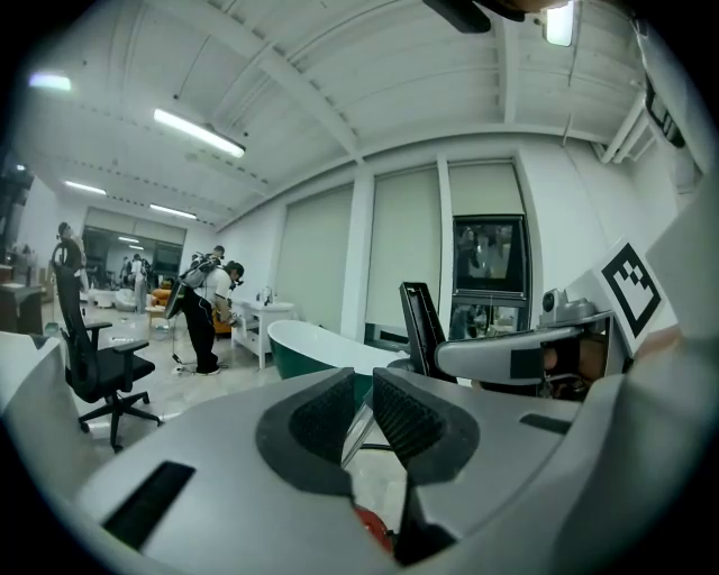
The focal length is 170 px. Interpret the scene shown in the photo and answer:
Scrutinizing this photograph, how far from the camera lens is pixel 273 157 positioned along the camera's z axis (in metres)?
1.956

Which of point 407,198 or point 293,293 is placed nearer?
point 407,198

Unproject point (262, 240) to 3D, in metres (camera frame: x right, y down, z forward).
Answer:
(-1.806, -0.790, 2.761)

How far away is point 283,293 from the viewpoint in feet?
8.222

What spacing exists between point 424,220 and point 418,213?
0.345ft

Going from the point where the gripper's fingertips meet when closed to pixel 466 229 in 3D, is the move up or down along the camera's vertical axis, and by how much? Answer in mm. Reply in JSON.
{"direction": "up", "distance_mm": 601}

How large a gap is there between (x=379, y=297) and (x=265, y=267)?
1.990 metres

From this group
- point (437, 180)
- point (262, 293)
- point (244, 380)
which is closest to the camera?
point (244, 380)

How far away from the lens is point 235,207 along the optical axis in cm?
332.1

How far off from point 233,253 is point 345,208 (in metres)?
3.002

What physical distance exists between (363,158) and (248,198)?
2.690 m

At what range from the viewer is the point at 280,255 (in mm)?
2674

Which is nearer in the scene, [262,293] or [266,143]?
[266,143]

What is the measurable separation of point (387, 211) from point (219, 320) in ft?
9.842

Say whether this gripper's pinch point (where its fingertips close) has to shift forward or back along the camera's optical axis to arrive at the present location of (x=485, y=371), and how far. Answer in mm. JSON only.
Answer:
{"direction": "back", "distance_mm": 21}

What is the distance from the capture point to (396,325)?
170.1 centimetres

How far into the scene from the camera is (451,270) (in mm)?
1348

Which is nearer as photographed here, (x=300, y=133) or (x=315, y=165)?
(x=300, y=133)

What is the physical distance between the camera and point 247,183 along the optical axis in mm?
2264

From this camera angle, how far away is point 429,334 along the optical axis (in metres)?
0.218

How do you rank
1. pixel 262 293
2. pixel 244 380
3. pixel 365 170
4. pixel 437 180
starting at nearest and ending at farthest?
pixel 244 380, pixel 437 180, pixel 365 170, pixel 262 293

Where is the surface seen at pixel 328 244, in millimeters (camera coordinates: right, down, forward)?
(-449, -536, 2198)

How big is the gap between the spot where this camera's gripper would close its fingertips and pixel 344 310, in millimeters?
1721

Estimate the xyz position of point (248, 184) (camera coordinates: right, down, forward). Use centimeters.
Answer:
(-189.7, -167.2, 228.7)

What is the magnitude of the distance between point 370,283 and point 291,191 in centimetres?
214.5

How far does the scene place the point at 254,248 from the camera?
286.4 cm

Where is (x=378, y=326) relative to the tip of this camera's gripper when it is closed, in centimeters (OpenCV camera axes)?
(19.4, 48.9, 205.0)
